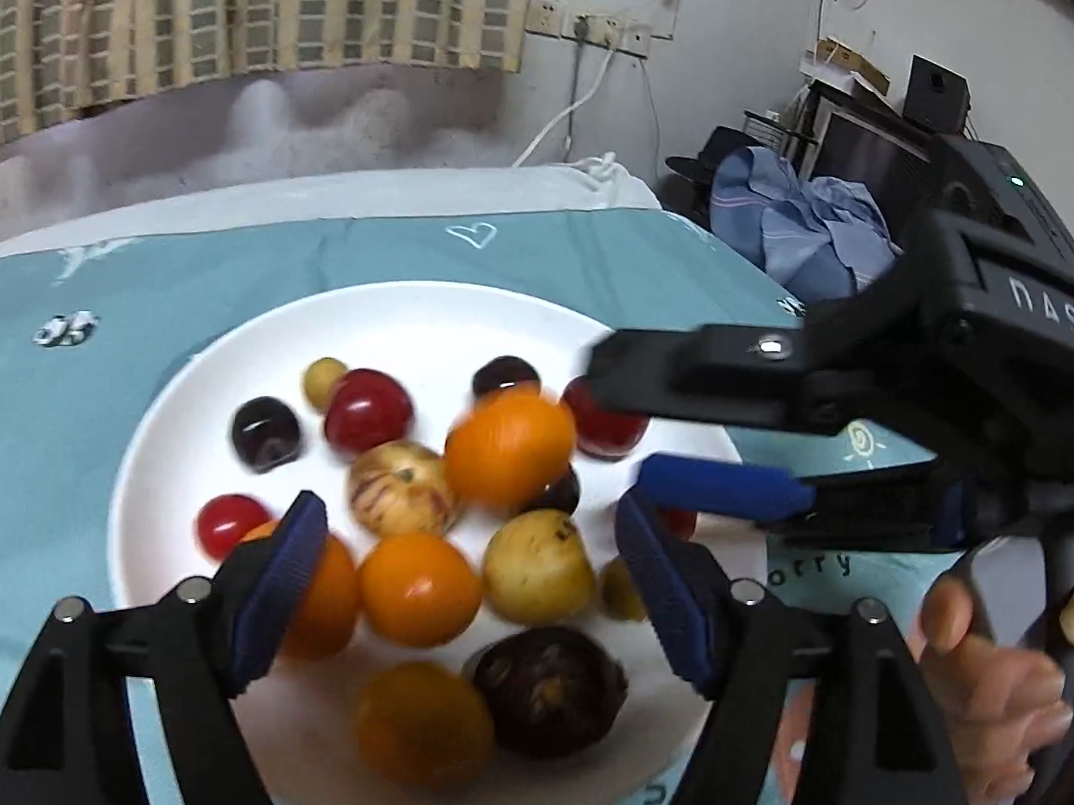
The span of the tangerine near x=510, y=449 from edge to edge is 5 cm.
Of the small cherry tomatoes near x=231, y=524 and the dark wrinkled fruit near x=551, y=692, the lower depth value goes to the dark wrinkled fruit.
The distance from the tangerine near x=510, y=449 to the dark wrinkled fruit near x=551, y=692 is 8 cm.
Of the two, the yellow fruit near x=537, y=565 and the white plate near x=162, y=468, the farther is the white plate.
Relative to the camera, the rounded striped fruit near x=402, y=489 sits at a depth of 15 cm.
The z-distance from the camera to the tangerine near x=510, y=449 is 15 cm.
